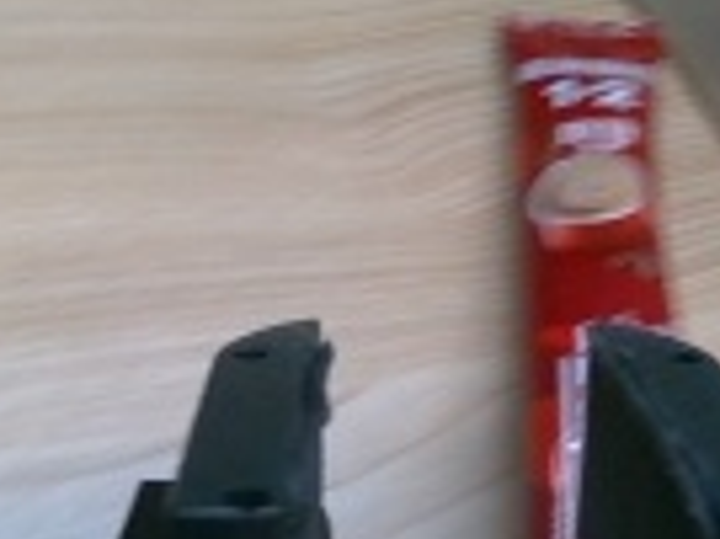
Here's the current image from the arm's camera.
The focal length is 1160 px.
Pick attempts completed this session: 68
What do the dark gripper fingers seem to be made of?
Hard black plastic
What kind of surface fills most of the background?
A light wood-grain surface
For this image, determine the depth of the spot at pixel (x=306, y=274). (in cm) Just the number.
16.2
Let me know the depth of the spot at pixel (x=141, y=88). (in cm) Just the number.
17.8
Which is the far one, the spot at pixel (x=402, y=477) or the spot at pixel (x=525, y=125)?
spot at pixel (x=525, y=125)
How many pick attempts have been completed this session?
68 pick attempts have been completed this session.
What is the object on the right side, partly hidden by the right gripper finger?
It is a long, thin red packet with a picture of a cup on it, like a stick of instant coffee.
How far from the camera would you say the red coffee stick @ (x=605, y=285) is? (in cm) Just the number.
15.7
